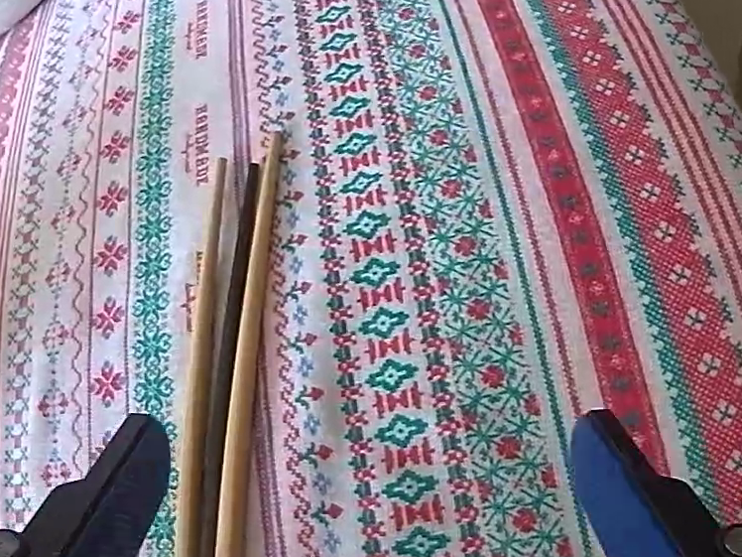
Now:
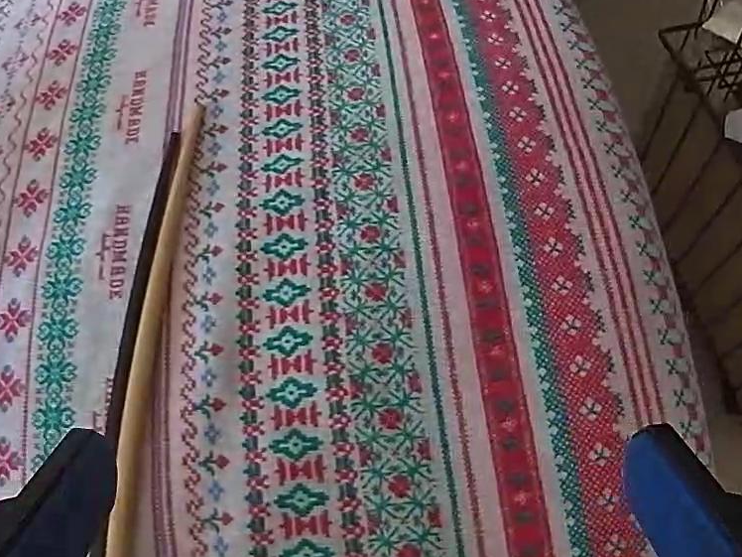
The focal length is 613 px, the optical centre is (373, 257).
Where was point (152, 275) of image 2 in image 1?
[242, 322]
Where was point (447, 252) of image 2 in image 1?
[551, 254]
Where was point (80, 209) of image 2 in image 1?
[161, 261]
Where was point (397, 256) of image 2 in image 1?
[497, 267]
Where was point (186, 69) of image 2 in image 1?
[247, 96]
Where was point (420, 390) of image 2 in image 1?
[538, 413]
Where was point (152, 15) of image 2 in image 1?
[203, 46]
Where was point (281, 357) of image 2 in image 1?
[386, 394]
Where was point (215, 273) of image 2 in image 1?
[306, 311]
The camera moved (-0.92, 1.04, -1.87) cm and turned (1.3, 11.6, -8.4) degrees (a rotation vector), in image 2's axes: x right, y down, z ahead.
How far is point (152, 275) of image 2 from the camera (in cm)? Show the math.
In image 1: (242, 322)
Lens distortion: too large to triangulate
Depth ≈ 21.1 cm
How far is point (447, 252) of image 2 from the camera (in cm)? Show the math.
In image 1: (551, 254)
Lens distortion: small
Without the rotation = (551, 254) rotated by (-1.3, -11.6, 8.4) degrees = (420, 284)
Shift in y = 284 − 252 = 32 px
Pixels from centre = 284 − 257 = 27 px
Depth = (focal length × move down − pixels from centre × move ahead) / shift = (613 × 1.04 − 27 × (-1.87)) / 32 = (637.52 − (-50.49)) / 32 = 688.01 / 32 = 21.5 cm
